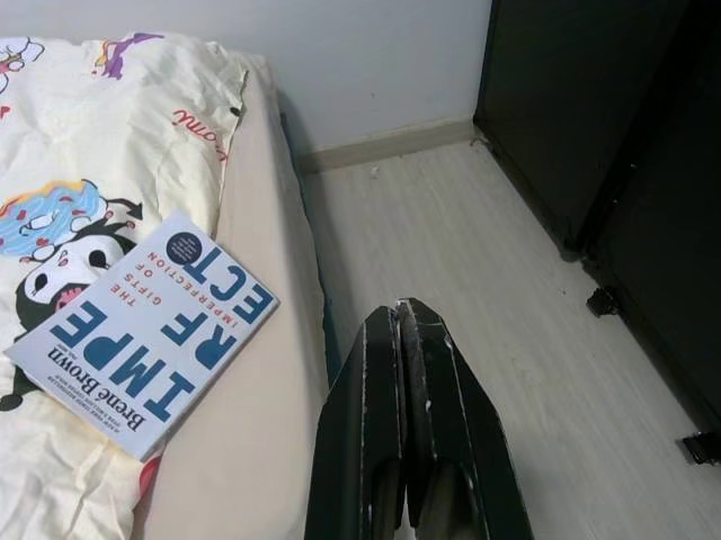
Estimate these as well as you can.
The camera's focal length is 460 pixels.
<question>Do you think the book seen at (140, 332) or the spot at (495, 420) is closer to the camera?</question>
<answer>The spot at (495, 420), I think.</answer>
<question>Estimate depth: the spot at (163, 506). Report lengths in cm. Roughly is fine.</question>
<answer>The depth is 40 cm.</answer>
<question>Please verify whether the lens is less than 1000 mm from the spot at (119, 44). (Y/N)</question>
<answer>Y</answer>
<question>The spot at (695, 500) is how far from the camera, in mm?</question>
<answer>Approximately 737 mm.</answer>
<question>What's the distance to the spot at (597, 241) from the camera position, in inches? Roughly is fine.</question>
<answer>Maybe 35 in.</answer>
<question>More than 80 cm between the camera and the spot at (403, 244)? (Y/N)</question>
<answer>Y</answer>
